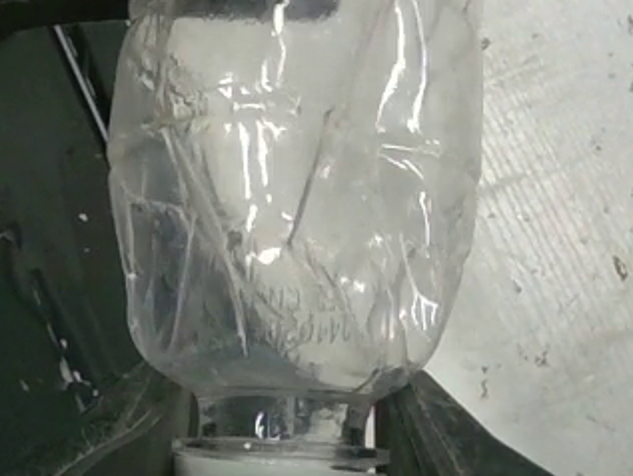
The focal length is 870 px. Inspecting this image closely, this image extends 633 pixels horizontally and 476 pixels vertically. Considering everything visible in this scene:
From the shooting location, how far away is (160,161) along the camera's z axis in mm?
117

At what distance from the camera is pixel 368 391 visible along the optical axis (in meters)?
0.115

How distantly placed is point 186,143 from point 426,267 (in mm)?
36

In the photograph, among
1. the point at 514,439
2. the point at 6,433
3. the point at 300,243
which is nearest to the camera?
the point at 300,243

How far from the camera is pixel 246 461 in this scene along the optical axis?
109 mm

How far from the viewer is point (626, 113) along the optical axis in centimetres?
40.1

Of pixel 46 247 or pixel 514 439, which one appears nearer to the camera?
pixel 514 439

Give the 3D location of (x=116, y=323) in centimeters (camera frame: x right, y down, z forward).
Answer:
(-9.8, 4.2, 42.3)

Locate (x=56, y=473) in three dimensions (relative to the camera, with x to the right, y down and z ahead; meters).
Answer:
(-0.028, 0.025, 0.092)

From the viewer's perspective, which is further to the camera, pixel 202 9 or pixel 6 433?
pixel 6 433

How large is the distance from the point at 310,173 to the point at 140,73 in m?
0.029

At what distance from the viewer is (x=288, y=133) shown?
0.114 m

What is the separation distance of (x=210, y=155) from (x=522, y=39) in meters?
0.330

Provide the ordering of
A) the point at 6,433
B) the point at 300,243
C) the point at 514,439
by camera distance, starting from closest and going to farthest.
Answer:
the point at 300,243
the point at 514,439
the point at 6,433

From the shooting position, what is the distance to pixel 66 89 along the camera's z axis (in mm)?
448

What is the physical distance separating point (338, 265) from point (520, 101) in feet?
1.042

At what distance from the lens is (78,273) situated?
430mm

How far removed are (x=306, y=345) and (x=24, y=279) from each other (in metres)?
0.353

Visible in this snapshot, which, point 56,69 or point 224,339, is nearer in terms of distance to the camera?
point 224,339

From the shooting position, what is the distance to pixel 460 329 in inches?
15.70

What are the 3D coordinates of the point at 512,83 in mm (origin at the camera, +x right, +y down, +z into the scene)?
(91, -72, 412)

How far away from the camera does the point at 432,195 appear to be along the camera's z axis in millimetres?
120

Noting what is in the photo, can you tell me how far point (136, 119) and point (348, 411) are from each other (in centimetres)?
5.0
